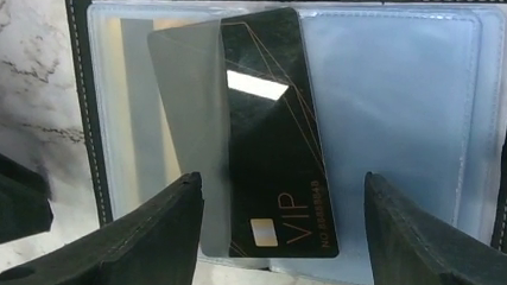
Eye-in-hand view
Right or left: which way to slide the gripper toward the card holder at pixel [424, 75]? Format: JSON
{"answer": "right"}
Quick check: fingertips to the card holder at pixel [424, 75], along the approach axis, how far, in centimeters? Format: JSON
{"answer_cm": 2.0}
